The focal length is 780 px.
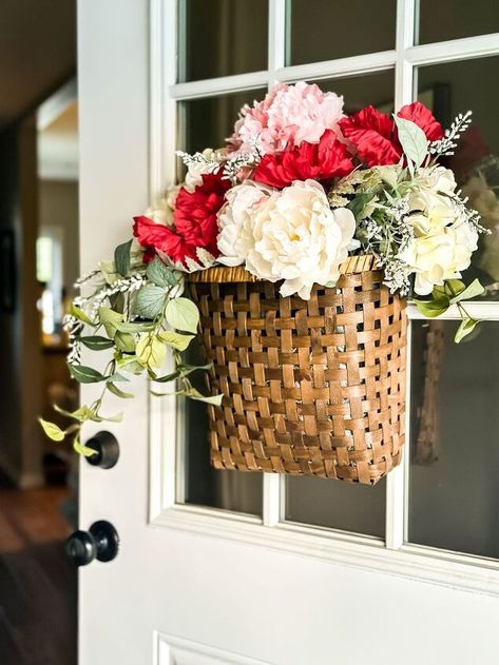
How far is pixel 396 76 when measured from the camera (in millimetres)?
1036

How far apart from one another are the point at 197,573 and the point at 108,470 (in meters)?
0.23

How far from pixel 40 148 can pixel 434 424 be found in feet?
21.7

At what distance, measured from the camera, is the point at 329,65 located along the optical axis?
1.09 m

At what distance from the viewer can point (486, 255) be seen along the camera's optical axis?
3.27ft

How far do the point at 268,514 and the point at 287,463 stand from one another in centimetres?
20

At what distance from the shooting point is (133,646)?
4.15 feet

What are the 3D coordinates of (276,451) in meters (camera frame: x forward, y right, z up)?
(1.00, 0.04, -0.15)

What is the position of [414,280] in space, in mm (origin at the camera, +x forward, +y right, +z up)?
(1023, 217, 68)

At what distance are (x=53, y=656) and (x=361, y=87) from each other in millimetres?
2463

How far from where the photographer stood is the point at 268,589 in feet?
3.75

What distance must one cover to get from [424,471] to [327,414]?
215 millimetres

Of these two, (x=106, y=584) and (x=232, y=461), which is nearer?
(x=232, y=461)

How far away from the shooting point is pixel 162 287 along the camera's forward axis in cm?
98

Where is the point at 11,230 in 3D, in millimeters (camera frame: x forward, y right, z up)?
(5250, -1615, 693)

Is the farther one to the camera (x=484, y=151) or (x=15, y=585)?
(x=15, y=585)

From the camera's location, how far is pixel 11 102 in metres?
4.68

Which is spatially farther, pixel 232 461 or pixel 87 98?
pixel 87 98

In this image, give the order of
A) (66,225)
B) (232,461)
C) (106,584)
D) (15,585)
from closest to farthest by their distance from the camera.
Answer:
1. (232,461)
2. (106,584)
3. (15,585)
4. (66,225)

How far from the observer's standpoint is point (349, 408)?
0.94 m

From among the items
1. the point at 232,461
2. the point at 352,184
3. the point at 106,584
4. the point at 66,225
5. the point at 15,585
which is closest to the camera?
the point at 352,184

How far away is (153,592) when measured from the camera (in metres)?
1.25

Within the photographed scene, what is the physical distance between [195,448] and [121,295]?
34 cm
